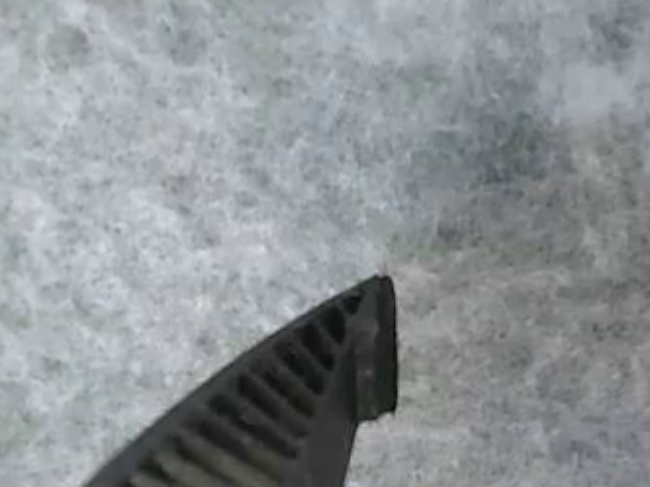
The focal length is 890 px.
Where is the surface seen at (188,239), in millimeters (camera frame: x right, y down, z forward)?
(-21, -1, 143)

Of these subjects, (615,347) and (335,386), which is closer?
(335,386)

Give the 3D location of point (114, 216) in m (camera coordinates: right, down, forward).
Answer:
(-0.032, -0.004, 0.143)

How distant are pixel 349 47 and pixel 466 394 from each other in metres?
0.058

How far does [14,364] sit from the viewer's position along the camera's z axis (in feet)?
0.487

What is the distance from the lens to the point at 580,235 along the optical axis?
0.454ft

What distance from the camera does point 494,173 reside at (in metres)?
0.138

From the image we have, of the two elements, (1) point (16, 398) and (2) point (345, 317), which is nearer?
(2) point (345, 317)

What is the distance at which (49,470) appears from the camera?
151mm

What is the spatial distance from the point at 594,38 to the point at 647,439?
2.59 inches

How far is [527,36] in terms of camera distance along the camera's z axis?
0.436 feet

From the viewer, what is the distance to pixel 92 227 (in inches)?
5.66

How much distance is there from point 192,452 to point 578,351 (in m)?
0.071

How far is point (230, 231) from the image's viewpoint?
14.2 cm

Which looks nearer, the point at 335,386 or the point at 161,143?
the point at 335,386

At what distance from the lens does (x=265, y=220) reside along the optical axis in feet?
0.465

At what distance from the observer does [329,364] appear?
0.373ft

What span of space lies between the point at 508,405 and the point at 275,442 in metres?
0.057

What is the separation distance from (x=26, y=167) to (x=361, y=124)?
2.03 inches

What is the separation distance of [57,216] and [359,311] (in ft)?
0.176

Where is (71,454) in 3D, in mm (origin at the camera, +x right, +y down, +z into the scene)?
(-40, 33, 151)
